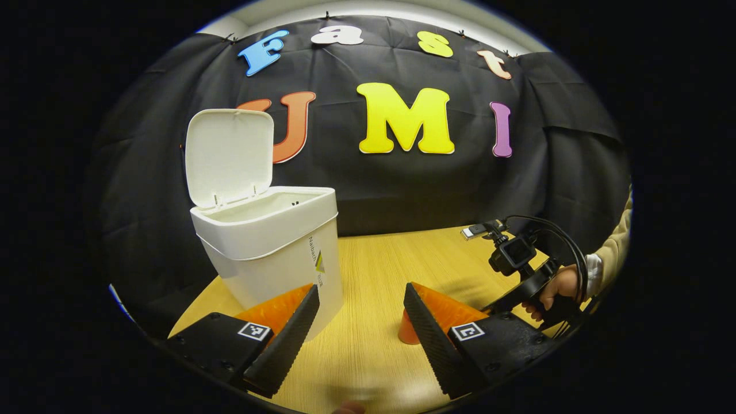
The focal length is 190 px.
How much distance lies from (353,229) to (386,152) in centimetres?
31.1

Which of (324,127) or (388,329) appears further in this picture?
(324,127)

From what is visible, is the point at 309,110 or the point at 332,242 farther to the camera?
the point at 309,110

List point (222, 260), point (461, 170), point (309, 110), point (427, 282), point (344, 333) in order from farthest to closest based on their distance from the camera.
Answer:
point (461, 170) → point (309, 110) → point (427, 282) → point (344, 333) → point (222, 260)

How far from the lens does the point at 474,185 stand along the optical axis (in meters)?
0.599

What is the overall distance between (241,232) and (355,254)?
1.392 ft

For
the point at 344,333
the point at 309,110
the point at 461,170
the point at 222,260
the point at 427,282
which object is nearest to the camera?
the point at 222,260

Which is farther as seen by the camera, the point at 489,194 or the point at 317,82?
the point at 489,194

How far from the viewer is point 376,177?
550mm

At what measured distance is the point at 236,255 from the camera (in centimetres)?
14.1

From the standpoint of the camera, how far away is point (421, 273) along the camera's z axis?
1.437ft

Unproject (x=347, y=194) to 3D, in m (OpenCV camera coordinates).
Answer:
(-0.060, -0.061, 0.556)

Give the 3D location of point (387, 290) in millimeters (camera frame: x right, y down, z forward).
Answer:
(47, 204, 383)

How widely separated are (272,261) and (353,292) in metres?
0.268

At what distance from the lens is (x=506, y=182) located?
596mm

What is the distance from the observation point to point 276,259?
0.170 meters

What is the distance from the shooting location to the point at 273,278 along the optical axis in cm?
17.0

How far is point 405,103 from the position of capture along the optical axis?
19.25 inches

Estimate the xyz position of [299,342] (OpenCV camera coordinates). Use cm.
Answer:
(-4.1, 9.2, 8.0)

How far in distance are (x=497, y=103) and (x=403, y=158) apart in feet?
1.828

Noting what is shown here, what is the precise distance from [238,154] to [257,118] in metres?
0.085

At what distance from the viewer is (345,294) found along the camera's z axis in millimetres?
370

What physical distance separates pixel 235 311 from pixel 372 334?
0.310 m
